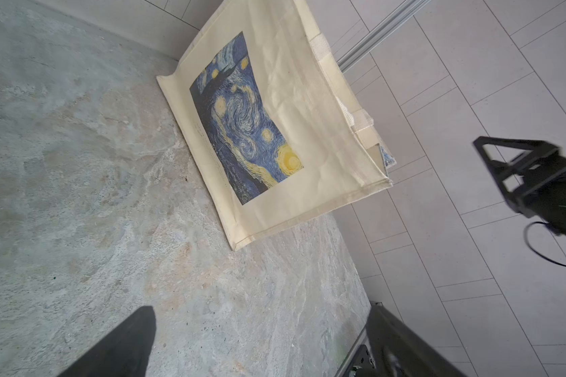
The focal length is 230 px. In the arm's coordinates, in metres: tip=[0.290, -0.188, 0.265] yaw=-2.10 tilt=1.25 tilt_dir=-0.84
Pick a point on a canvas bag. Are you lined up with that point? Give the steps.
Canvas bag: pixel (291, 154)
Going straight down, the gripper lands at: (104, 348)
Offset right in the picture ~ 0.098 m
Offset up in the picture ~ 0.193 m
Picture right, in the arm's axes = (cos(yaw), sin(yaw)) = (cos(-2.10), sin(-2.10)) = (-0.505, -0.863)
Picture up, in the arm's axes = (-sin(yaw), cos(yaw)) = (0.863, -0.505)
Move = offset right * picture right + offset up * picture up = 0.098 * (-0.505, -0.863) + 0.193 * (0.863, -0.505) = (0.117, -0.182) m
Target = tip + move = (0.290, -0.188) + (0.117, -0.182) = (0.407, -0.370) m
Distance to move = sqrt(0.117**2 + (-0.182)**2) = 0.216 m
Lined up (within 0.02 m)? 0.216 >= 0.02, so no
